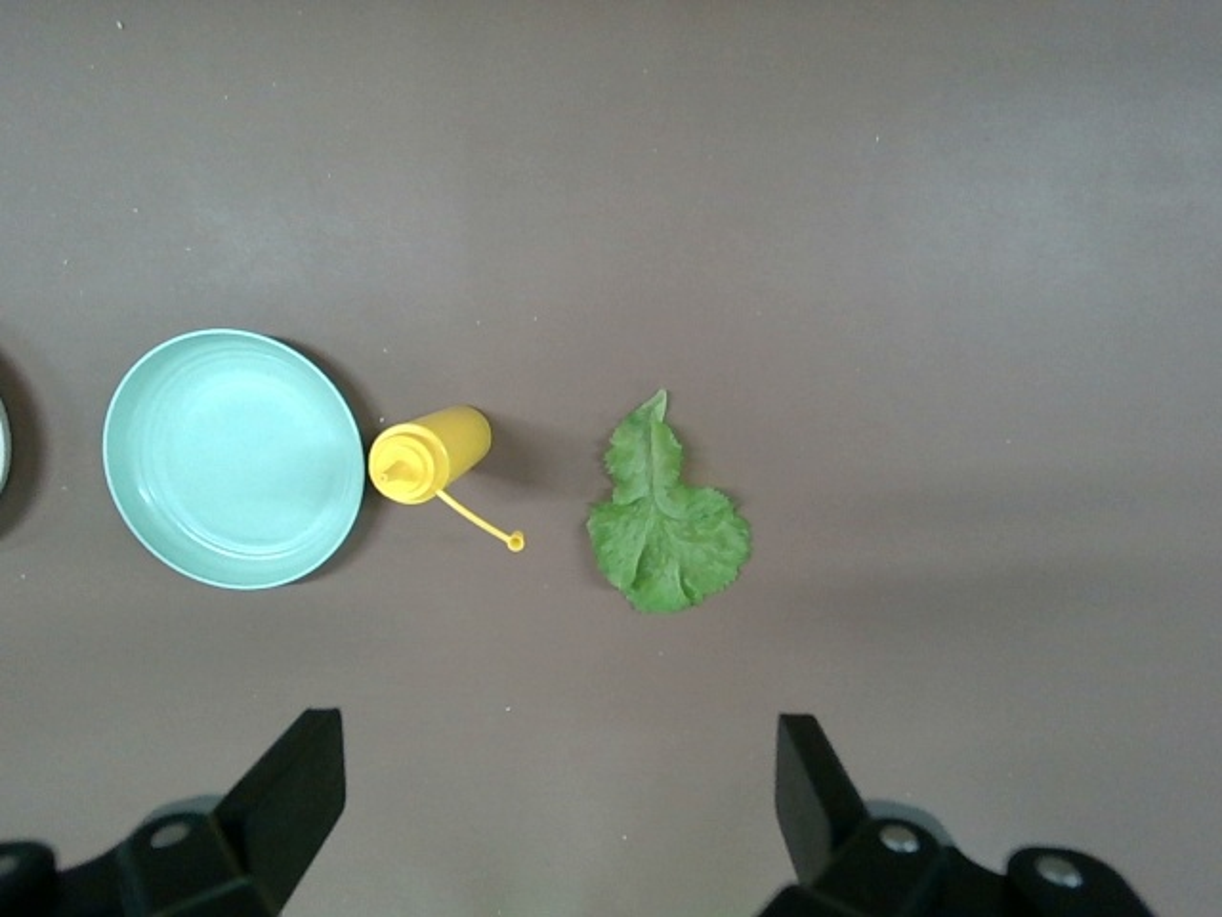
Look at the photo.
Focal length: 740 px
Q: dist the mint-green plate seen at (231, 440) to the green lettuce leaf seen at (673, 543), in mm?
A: Estimated: 348 mm.
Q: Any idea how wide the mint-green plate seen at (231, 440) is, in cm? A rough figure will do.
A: 20 cm or so.
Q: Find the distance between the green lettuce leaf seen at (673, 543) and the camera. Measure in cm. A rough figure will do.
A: I'd estimate 57 cm.
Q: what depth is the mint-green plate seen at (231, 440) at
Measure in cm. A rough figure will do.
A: It's roughly 56 cm from the lens.
